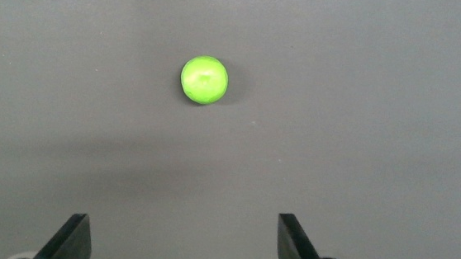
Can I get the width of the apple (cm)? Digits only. 7.5
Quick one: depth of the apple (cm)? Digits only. 48.6
